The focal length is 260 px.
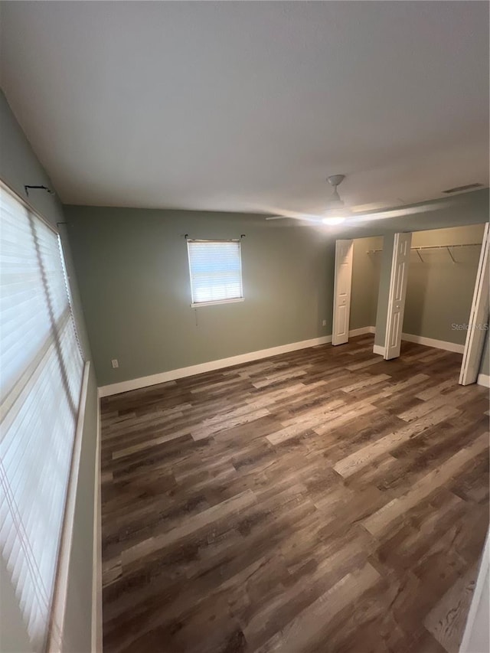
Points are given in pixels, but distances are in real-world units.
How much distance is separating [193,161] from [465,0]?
1.52 meters

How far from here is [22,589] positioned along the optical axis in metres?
0.63

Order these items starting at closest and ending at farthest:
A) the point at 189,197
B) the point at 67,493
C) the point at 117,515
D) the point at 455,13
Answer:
1. the point at 455,13
2. the point at 67,493
3. the point at 117,515
4. the point at 189,197

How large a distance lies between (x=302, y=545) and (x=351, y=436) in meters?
1.16

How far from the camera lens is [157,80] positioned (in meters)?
1.03

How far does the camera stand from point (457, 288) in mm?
4270

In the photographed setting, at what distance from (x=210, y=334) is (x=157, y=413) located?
1.46 meters

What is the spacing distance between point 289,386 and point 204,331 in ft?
5.01

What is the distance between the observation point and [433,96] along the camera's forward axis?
1192 mm

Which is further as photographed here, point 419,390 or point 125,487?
point 419,390

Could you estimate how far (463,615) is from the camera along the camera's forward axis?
1242 mm

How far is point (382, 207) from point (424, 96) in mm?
2723

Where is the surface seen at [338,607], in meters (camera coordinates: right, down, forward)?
(0.47, 1.40, 1.29)

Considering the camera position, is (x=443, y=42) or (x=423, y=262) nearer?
(x=443, y=42)

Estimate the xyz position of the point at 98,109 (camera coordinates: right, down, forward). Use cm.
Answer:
(-69, -102, 121)

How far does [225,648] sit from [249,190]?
10.4 feet

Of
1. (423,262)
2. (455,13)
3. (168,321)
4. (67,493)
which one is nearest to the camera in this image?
(455,13)

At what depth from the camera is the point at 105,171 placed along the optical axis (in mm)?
2016

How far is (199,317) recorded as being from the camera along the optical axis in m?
3.94

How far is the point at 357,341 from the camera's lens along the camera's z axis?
17.0 ft

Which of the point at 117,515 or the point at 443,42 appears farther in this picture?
the point at 117,515

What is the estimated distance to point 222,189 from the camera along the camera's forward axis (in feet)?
8.41

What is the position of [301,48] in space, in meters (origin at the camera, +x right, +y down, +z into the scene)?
(0.20, -0.97, 0.91)
